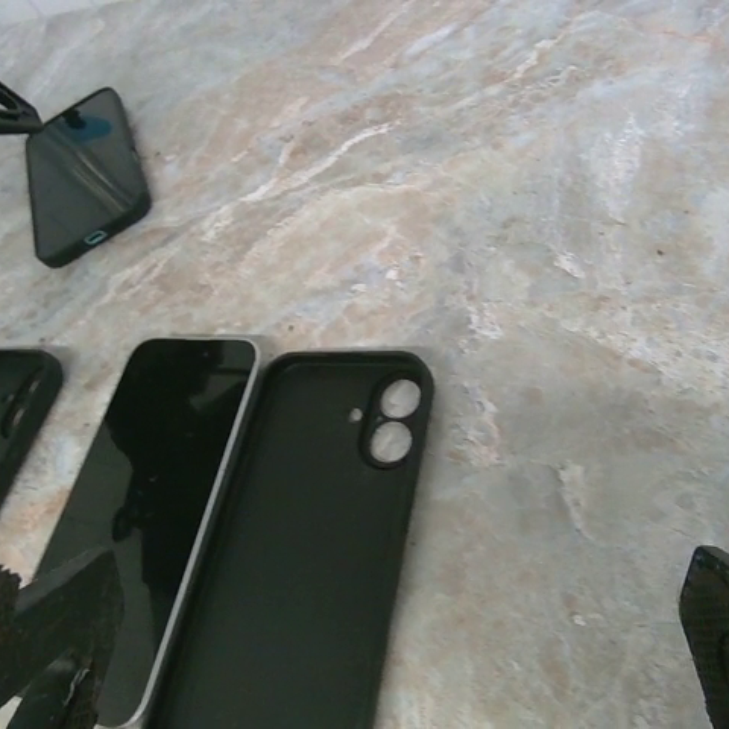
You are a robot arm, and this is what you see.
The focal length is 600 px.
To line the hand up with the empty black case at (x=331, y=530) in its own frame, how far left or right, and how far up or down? 2.3 cm left, 6.8 cm down
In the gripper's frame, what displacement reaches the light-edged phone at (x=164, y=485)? 9.1 cm left, 7.0 cm down, 11.5 cm forward
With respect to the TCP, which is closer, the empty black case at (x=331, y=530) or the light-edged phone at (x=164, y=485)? The empty black case
